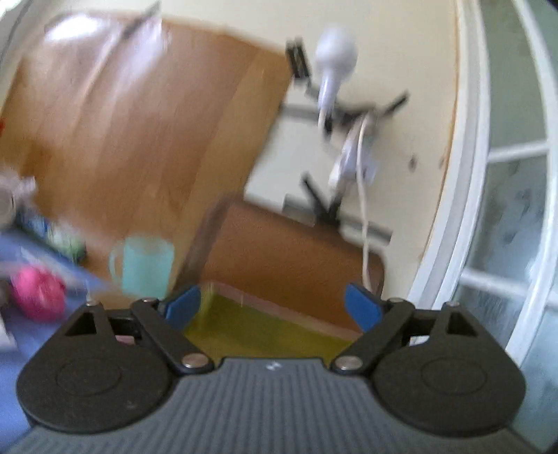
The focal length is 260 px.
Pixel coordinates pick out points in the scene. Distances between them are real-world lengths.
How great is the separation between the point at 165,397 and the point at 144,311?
4.2cm

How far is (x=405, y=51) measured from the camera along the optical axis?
0.494 metres

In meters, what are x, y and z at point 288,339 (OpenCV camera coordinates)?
(0.026, 0.170, 0.360)

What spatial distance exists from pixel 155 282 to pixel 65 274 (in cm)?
14.7

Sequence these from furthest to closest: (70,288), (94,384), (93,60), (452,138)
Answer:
(452,138) > (93,60) > (70,288) > (94,384)

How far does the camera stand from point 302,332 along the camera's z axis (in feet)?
1.184

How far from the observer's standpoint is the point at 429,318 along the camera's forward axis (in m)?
0.077

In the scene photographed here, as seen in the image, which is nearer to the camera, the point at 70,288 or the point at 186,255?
the point at 70,288

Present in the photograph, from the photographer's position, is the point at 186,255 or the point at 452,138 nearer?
the point at 186,255

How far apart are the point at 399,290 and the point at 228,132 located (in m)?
0.471

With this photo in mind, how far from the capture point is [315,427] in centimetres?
3.7

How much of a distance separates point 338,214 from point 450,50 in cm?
65.7

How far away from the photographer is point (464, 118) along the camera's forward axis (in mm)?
474

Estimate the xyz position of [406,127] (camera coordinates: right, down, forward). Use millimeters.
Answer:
(301, -216, 498)

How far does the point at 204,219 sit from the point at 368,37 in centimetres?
56.9

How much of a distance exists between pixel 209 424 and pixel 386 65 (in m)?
0.674

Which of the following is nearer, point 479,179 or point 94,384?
point 94,384

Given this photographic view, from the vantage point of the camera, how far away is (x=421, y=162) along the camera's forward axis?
0.505 m

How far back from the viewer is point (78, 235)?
0.421 meters

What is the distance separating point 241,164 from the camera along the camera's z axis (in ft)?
1.480

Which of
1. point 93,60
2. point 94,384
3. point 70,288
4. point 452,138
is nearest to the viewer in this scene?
point 94,384

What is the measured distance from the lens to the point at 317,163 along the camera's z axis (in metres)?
0.473

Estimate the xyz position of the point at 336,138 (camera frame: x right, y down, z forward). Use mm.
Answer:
(126, -167, 475)
